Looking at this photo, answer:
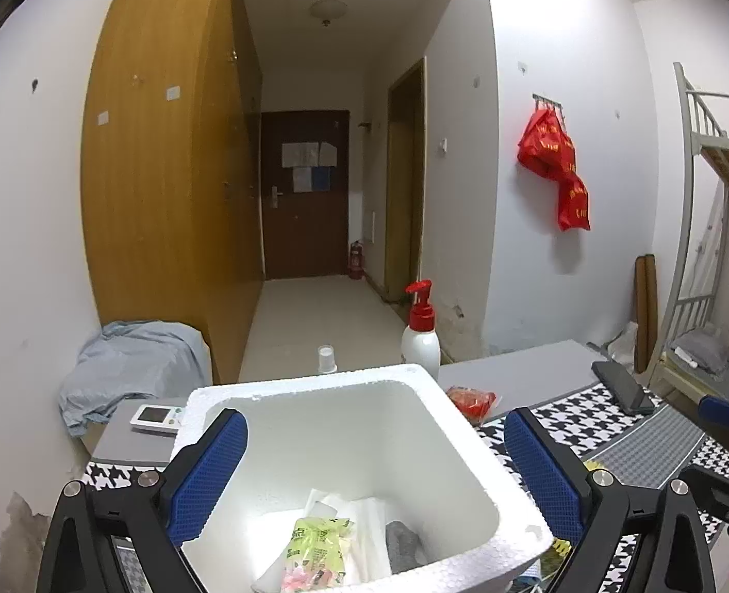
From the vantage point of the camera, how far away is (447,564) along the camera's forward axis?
0.289 ft

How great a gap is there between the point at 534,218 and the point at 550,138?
39.8 cm

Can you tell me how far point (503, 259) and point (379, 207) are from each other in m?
1.861

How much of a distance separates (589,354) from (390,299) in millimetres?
2471

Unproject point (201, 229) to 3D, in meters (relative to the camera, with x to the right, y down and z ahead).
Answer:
(-0.718, -0.302, 1.249)

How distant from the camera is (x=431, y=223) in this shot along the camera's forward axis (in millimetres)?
1937

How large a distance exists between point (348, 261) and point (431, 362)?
3572mm

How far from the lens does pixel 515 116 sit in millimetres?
1141

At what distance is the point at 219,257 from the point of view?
158.3cm

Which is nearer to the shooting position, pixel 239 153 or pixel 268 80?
pixel 239 153

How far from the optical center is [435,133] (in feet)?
5.658

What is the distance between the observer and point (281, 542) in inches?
8.22

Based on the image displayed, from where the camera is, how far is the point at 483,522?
12.2 cm

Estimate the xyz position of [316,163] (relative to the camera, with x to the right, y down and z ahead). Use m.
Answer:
(-0.570, -1.567, 3.476)

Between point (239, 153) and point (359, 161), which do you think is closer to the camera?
point (239, 153)

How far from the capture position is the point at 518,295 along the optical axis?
143.1cm

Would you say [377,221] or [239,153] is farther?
[377,221]
